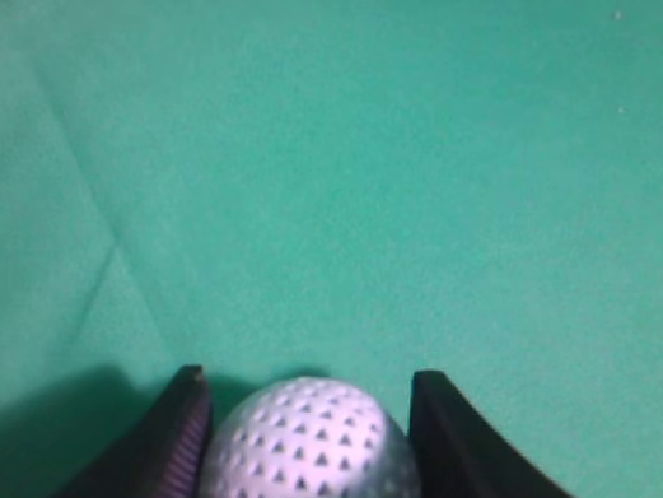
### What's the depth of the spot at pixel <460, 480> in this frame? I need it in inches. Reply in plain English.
The spot at pixel <460, 480> sits 3.4 inches from the camera.

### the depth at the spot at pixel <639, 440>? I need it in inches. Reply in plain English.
Seen from the camera, the spot at pixel <639, 440> lies at a depth of 5.6 inches.

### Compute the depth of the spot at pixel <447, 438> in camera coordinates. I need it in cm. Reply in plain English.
In camera coordinates, the spot at pixel <447, 438> has a depth of 9.4 centimeters.

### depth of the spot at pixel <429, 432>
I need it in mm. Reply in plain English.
Along the camera's viewing axis, the spot at pixel <429, 432> is 103 millimeters out.

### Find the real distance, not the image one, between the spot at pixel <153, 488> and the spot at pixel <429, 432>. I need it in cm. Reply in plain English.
A string stretched from the spot at pixel <153, 488> to the spot at pixel <429, 432> would measure 4.5 centimeters.

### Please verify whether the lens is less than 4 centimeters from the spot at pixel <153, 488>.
No

